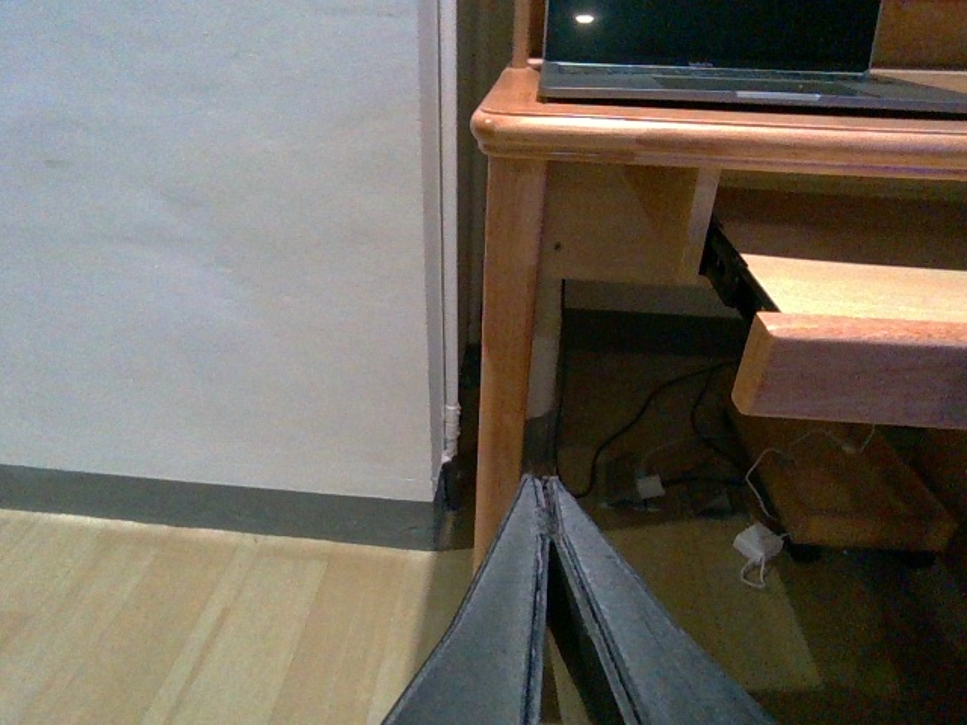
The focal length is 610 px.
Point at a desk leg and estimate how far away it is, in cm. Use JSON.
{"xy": [515, 182], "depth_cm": 39.3}
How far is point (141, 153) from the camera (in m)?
0.711
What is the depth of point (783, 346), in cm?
26.7
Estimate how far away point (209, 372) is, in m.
0.874
